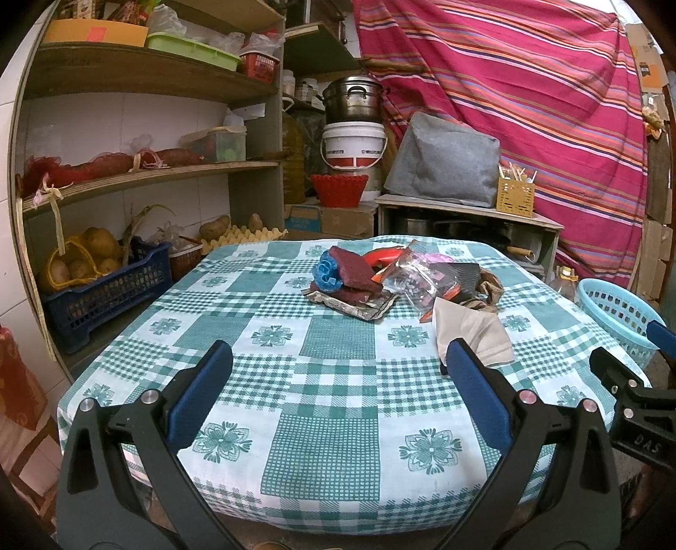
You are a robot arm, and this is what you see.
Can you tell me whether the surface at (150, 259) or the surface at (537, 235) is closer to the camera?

the surface at (150, 259)

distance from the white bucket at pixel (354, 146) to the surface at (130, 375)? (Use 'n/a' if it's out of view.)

~113.0 cm

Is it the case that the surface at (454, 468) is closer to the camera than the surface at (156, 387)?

yes

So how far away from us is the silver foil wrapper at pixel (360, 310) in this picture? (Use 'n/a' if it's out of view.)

~33.3 cm

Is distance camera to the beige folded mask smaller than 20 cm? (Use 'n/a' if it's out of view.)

no

